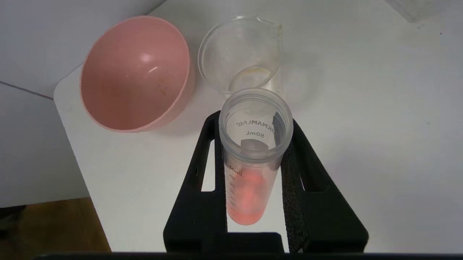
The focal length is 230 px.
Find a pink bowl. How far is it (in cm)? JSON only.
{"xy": [137, 77], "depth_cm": 35.0}
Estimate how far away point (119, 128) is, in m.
0.283
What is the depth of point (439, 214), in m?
0.244
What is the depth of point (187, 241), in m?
0.065
